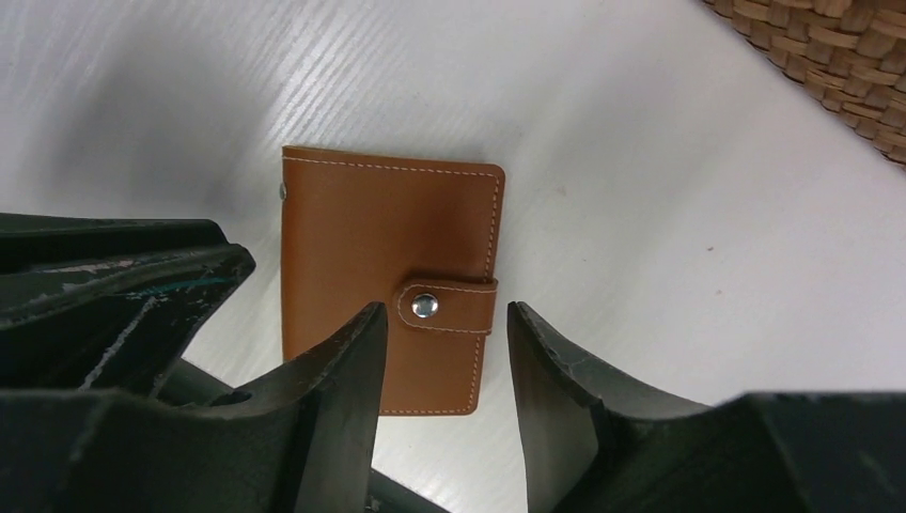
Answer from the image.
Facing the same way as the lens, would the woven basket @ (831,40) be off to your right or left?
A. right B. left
A
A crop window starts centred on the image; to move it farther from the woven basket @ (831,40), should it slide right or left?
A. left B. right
A
